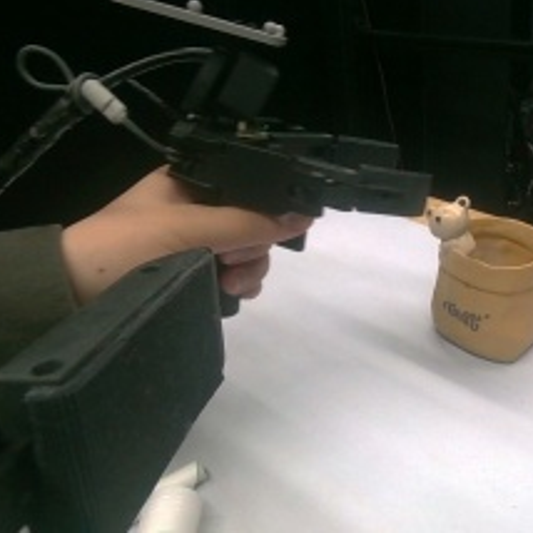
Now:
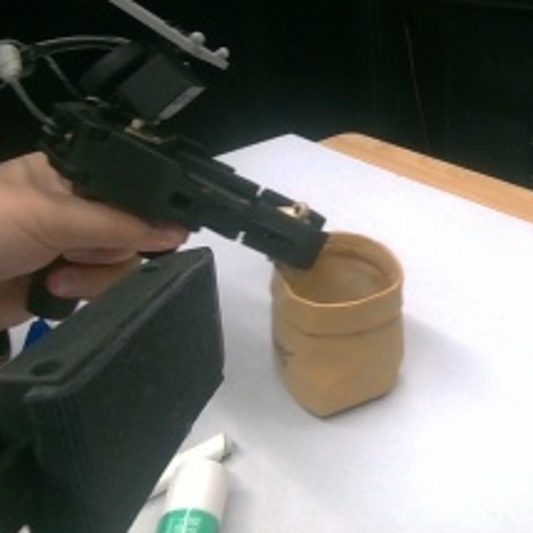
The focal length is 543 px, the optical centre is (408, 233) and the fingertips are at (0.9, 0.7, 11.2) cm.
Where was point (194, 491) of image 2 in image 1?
[165, 516]
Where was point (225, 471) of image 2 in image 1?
[198, 497]
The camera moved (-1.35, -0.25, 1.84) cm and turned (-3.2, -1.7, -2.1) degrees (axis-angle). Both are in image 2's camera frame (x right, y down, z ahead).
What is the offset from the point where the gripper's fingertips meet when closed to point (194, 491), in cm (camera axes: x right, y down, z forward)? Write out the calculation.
Same point in image 1: (165, 516)
Lens distortion: small
With the camera's turn undone = (165, 516) rotated by (3.2, 1.7, 2.1) degrees = (181, 467)
Parallax in y = 467 - 491 = -24 px
Pixels from centre = 467 - 233 = 234 px
Depth = (focal length · move down - pixels from centre · move ahead) / parallax = (543 · (-0.25) - 234 · 1.84) / (-24) = (-135.75 - 430.56) / (-24) = -566.31 / (-24) = 23.6 cm
Right of the camera = (x - centre x) · depth / focal length = (194 - 408) · 23.6 / 543 = -9.3 cm
Down from the camera = (y - centre y) · depth / focal length = (491 - 233) · 23.6 / 543 = 11.2 cm
From the fingertips = (right, down, depth) - fingertips = (-9.3, 11.2, 23.6) - (0.9, 0.7, 11.2) = (-10.2, 10.5, 12.4) cm
Is that point where the fingertips would close? no
